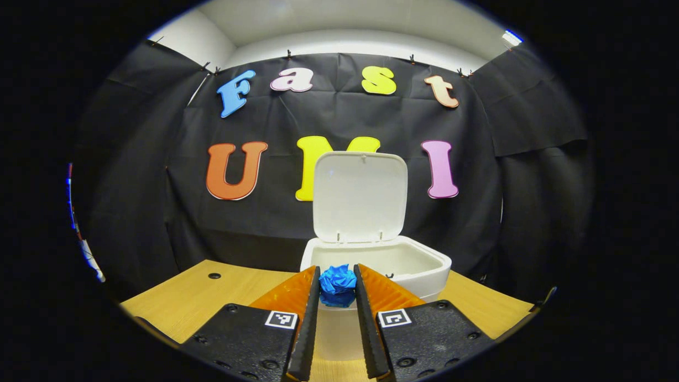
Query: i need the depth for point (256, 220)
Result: Somewhere near 25.3in.
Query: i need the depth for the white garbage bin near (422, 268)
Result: Somewhere near 8.9in.
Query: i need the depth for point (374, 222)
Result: Somewhere near 13.2in.
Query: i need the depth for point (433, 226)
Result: Somewhere near 27.3in.
